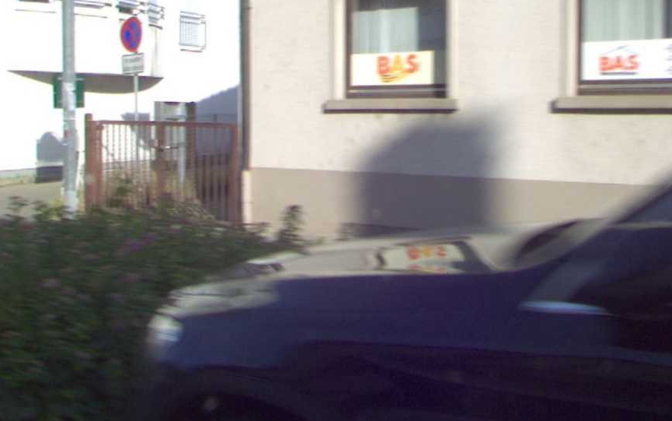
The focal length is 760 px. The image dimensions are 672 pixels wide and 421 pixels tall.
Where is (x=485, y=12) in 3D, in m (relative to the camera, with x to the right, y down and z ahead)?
(1.52, -1.94, 7.66)

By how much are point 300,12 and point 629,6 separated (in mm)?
3657

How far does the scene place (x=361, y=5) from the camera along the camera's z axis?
896 centimetres

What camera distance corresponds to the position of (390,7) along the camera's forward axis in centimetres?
875

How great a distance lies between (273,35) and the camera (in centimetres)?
912

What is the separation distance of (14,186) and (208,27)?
8.64 metres

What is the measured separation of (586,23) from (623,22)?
389 mm

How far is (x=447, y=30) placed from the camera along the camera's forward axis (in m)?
8.44

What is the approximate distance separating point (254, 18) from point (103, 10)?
10889 millimetres

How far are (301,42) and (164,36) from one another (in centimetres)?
1346

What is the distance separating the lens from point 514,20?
24.6 feet

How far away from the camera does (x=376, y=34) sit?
8904 millimetres

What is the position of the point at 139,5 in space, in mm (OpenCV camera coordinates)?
(-5230, -5241, 19761)

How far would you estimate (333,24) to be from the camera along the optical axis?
863 centimetres

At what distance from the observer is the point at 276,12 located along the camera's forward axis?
9.07m

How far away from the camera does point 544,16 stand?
24.1 ft

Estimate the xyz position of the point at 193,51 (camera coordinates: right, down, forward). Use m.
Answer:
(-4.26, -4.56, 22.47)
